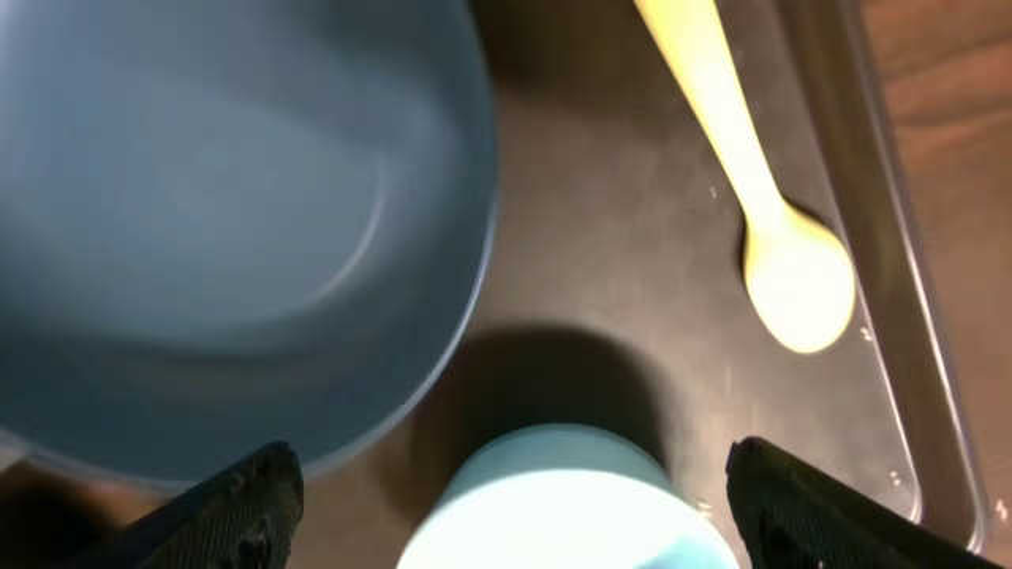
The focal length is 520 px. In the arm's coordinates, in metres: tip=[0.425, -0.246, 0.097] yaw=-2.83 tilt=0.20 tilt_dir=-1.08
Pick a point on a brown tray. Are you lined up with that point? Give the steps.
Brown tray: pixel (620, 342)
Going straight down, the gripper lands at: (517, 307)
Error right in the image ~ 0.040 m
Error up in the image ~ -0.013 m
Image right, in the arm's axes = (cos(yaw), sin(yaw)) = (cos(-2.83), sin(-2.83)) = (-0.952, -0.307)
Image up, in the arm's axes = (-sin(yaw), cos(yaw)) = (0.307, -0.952)
Move = error right * image right + error up * image up = 0.040 * (-0.952, -0.307) + (-0.013) * (0.307, -0.952) = (-0.042, 0.000) m
New position = tip + move = (0.425, -0.246) + (-0.042, 0.000) = (0.383, -0.246) m
Distance to move = sqrt((-0.042)**2 + 0.000**2) = 0.042 m
Lined up (within 0.02 m)? 0.042 >= 0.02, so no
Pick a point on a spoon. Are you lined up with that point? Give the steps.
Spoon: pixel (799, 269)
Going straight down, the gripper lands at: (517, 307)
Error right in the image ~ 0.097 m
Error up in the image ~ 0.018 m
Image right, in the arm's axes = (cos(yaw), sin(yaw)) = (cos(-2.83), sin(-2.83)) = (-0.952, -0.307)
Image up, in the arm's axes = (-sin(yaw), cos(yaw)) = (0.307, -0.952)
Move = error right * image right + error up * image up = 0.097 * (-0.952, -0.307) + 0.018 * (0.307, -0.952) = (-0.087, -0.047) m
New position = tip + move = (0.425, -0.246) + (-0.087, -0.047) = (0.338, -0.293) m
Distance to move = sqrt((-0.087)**2 + (-0.047)**2) = 0.099 m
Lined up (within 0.02 m)? 0.099 >= 0.02, so no
